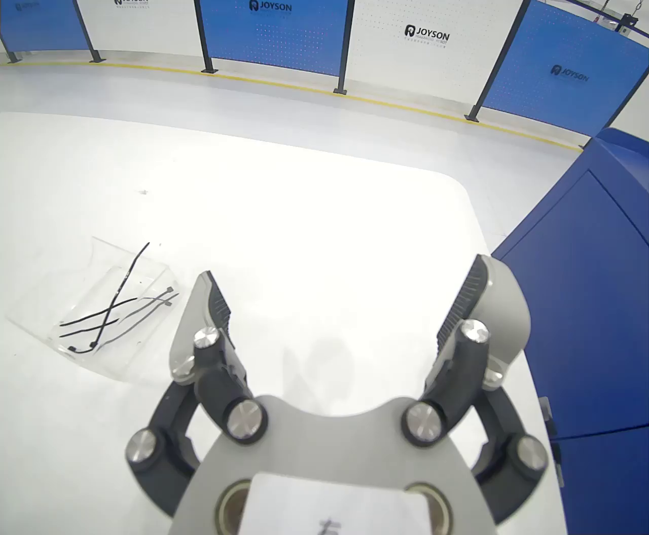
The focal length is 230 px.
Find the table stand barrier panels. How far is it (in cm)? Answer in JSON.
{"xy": [275, 35], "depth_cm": 197.4}
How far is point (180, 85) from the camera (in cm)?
202.0
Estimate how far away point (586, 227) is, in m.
0.239
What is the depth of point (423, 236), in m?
0.336
